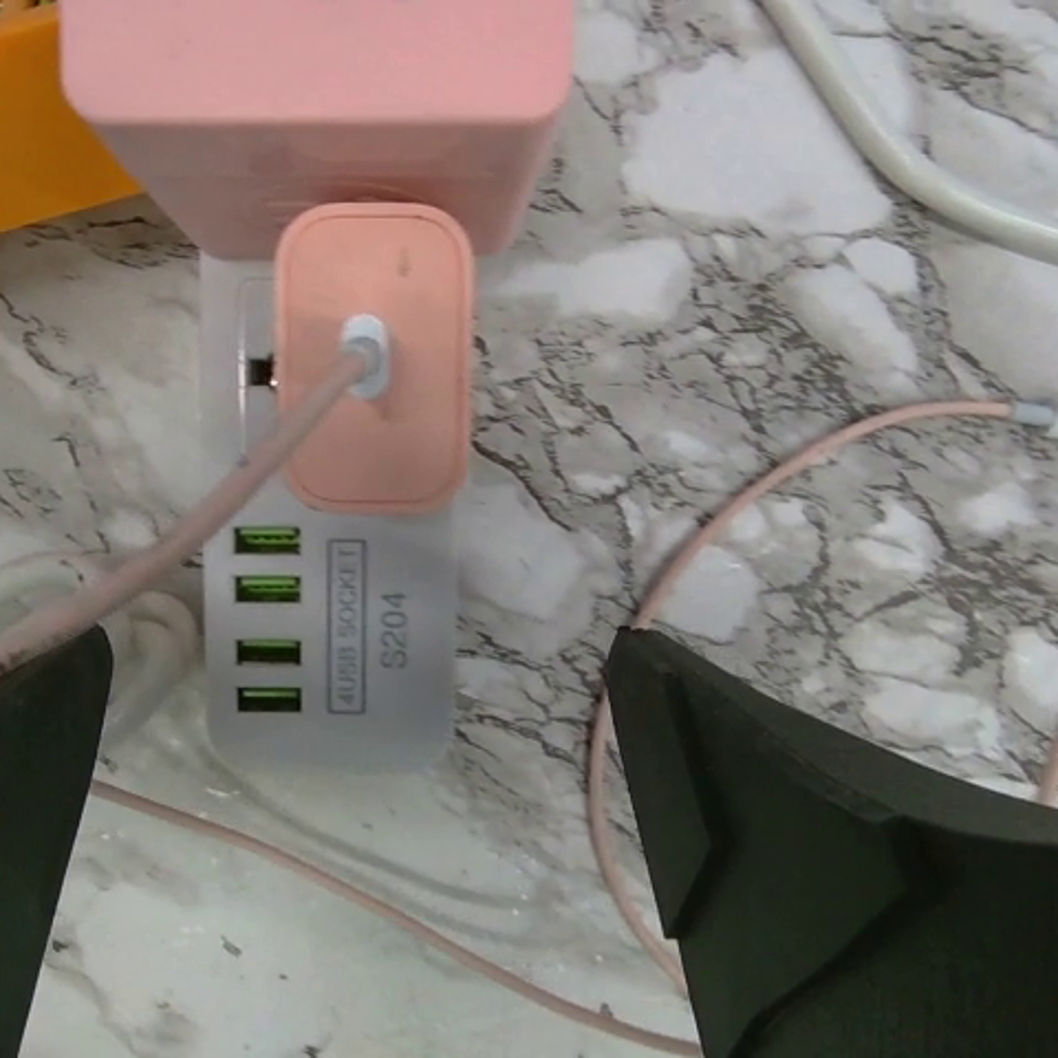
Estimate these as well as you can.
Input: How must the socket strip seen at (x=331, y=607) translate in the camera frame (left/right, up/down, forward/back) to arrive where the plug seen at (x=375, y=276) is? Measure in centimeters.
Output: 1.0 right, then 4.9 up, then 4.8 back
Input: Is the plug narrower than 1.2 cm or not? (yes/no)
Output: No
